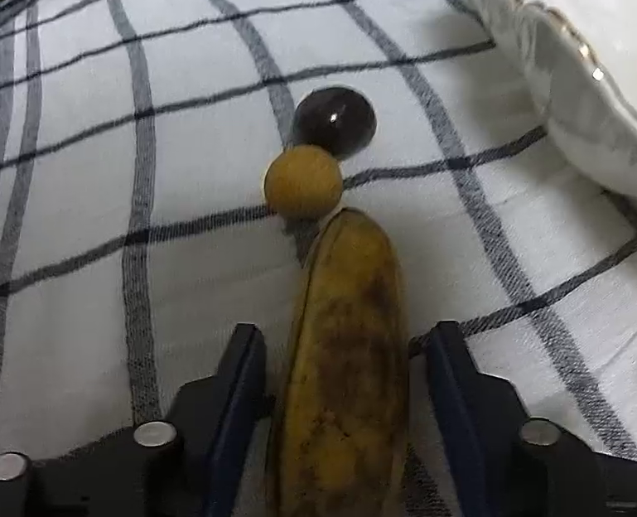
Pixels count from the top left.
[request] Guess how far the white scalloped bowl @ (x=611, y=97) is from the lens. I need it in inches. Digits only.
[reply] 3.6
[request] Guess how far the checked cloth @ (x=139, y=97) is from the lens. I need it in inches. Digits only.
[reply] 7.7
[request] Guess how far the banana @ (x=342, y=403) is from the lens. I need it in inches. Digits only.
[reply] 3.9
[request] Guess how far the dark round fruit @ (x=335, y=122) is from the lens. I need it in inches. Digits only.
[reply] 6.1
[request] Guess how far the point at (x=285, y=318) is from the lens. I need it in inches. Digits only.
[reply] 5.5
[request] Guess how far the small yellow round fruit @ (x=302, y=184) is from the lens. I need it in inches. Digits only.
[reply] 5.7
